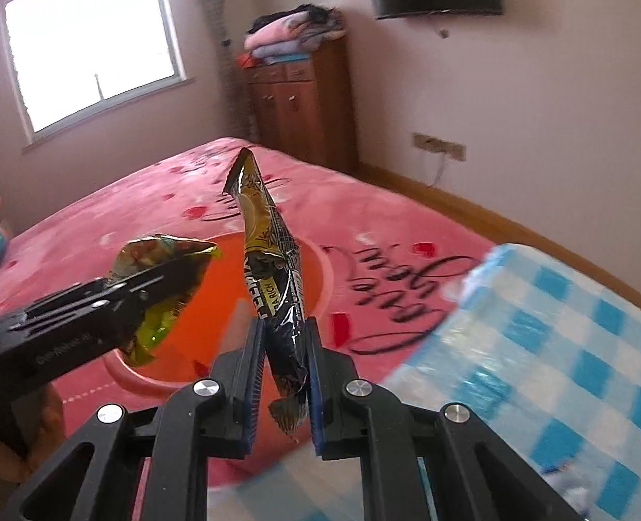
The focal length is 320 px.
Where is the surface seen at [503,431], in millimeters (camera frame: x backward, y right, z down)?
(-245, 187, 170)

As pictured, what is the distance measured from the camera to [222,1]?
184.4 cm

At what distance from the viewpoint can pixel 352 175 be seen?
2.168m

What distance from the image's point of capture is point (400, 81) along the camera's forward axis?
1530mm

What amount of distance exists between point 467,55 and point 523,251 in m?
1.211

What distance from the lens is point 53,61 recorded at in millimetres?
1408

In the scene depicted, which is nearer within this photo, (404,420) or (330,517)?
(404,420)

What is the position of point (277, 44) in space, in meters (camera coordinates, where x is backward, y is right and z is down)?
(-1.578, -0.225, -1.300)

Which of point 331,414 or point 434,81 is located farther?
point 434,81

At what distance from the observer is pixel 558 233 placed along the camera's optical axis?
1.193 m

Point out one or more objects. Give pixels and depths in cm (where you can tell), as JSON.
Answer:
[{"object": "blue-checked counter", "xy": [569, 345]}, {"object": "black-and-gold sachet", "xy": [275, 267], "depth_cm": 13.7}]

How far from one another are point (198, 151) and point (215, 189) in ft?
2.213

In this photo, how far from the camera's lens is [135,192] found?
117.7 centimetres

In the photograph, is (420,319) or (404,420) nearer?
(404,420)

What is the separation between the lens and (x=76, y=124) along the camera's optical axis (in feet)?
5.701

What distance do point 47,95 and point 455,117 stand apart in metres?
2.853

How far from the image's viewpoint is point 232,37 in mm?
2105

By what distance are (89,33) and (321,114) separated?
6.634ft
